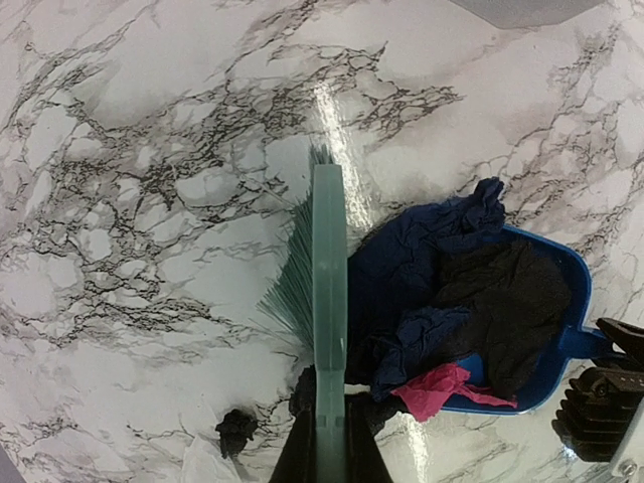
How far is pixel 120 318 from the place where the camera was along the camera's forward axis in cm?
20.2

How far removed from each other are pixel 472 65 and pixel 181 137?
7.41 inches

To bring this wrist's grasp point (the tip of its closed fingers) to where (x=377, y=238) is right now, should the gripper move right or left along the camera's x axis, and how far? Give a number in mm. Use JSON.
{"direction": "right", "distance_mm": 25}

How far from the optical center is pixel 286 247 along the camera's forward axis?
0.196m

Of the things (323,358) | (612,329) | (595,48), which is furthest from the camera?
(595,48)

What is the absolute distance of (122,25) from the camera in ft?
0.574

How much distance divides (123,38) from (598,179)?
0.355 m

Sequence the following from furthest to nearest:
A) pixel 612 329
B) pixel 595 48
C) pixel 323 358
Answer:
pixel 595 48, pixel 612 329, pixel 323 358

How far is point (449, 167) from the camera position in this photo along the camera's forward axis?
7.52 inches

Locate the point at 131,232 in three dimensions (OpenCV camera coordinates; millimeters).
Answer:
(-127, -10, 194)

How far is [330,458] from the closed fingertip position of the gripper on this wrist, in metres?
0.021

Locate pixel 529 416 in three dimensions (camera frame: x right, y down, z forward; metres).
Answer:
(0.160, 0.133, 0.215)

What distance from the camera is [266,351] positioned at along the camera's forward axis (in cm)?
20.4

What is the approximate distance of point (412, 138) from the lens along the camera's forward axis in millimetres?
189

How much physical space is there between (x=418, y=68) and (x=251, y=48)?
0.103 meters

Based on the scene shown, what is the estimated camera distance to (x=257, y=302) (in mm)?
200

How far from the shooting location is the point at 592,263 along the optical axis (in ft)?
0.656

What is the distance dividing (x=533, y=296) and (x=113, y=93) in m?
0.296

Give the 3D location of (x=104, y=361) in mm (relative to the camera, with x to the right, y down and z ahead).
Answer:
(-168, 85, 206)

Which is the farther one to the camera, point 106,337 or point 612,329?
point 106,337

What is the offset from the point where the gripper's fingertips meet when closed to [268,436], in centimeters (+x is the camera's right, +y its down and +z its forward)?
(-4.4, 8.0, 12.0)

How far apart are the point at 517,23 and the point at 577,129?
3.37 inches

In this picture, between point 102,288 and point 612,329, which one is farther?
point 102,288

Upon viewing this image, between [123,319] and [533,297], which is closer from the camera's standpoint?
[533,297]

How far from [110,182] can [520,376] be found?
29.6cm

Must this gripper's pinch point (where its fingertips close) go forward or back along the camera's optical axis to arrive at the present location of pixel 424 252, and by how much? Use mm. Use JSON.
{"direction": "forward", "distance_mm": 83}

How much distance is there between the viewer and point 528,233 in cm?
16.8
